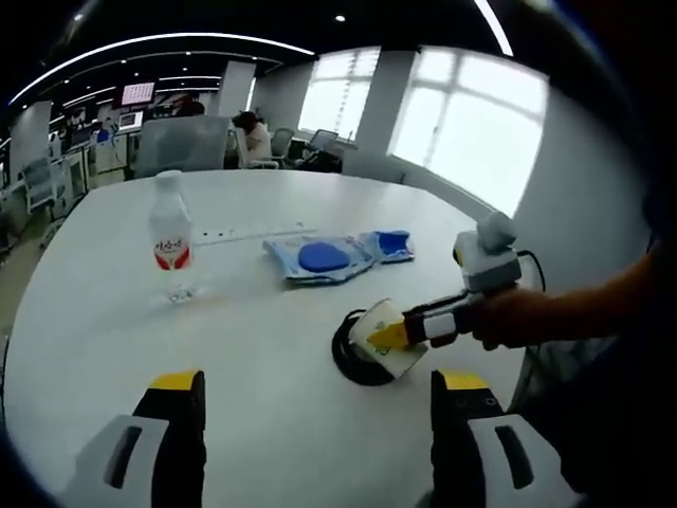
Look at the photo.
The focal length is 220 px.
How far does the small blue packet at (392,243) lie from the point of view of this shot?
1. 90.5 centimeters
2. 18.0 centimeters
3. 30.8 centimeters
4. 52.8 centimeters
4
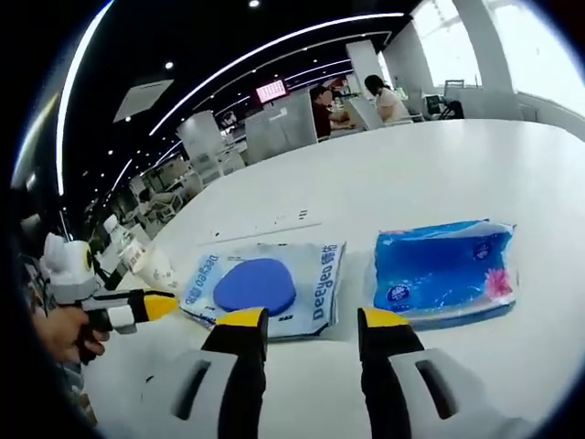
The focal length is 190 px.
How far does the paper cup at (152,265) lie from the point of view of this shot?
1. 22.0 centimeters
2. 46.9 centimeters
1
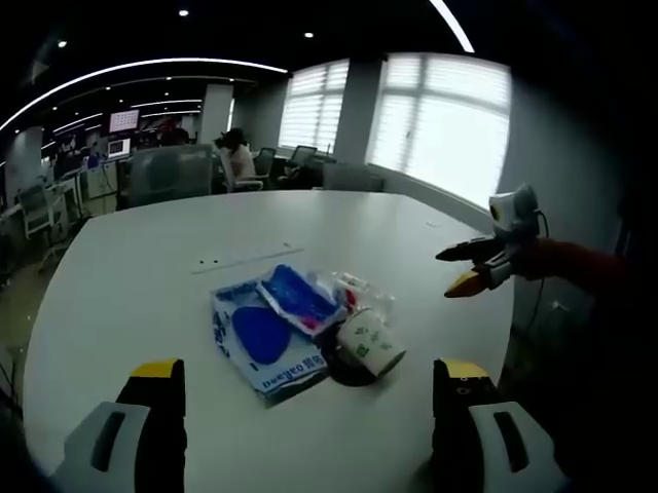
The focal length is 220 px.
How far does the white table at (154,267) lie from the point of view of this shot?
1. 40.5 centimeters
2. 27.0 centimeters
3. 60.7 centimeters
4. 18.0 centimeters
1
